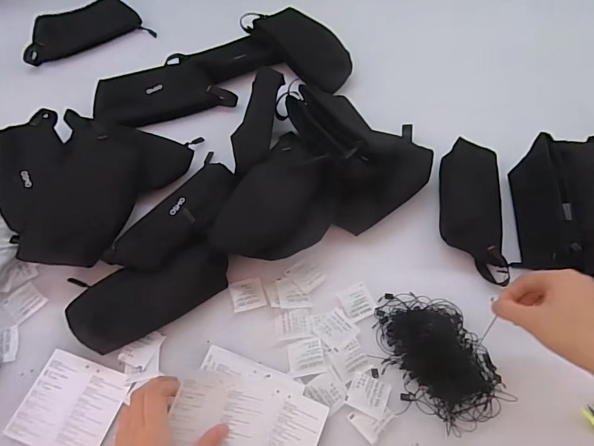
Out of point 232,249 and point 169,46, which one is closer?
point 232,249

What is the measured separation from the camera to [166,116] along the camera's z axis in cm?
64.0

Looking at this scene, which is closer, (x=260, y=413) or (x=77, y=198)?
(x=260, y=413)

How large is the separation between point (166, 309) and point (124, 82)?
0.389 meters

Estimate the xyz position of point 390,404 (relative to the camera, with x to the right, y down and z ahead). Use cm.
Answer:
(10.0, 19.3, 42.1)

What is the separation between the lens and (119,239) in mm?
498

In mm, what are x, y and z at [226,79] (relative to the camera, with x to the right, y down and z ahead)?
(-122, -246, 681)

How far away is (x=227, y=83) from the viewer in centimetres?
67.8

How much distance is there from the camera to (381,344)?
1.504ft

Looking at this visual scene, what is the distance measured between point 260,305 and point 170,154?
0.254 meters

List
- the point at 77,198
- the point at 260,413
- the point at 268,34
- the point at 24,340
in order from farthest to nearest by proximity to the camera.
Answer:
1. the point at 268,34
2. the point at 77,198
3. the point at 24,340
4. the point at 260,413

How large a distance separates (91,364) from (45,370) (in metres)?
0.048

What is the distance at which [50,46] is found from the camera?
0.710 meters

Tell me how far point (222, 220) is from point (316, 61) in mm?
366

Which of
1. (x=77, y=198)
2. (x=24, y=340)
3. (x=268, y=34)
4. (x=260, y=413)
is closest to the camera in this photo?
(x=260, y=413)

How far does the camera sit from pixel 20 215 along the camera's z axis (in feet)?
1.651

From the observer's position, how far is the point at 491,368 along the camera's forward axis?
0.437 metres

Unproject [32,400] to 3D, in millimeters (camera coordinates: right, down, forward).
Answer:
(-283, 190, 423)

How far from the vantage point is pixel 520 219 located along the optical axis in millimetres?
539

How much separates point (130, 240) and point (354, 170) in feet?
0.972

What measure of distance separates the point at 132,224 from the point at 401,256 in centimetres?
35.1

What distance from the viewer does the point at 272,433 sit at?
401 millimetres

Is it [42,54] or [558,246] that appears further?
[42,54]
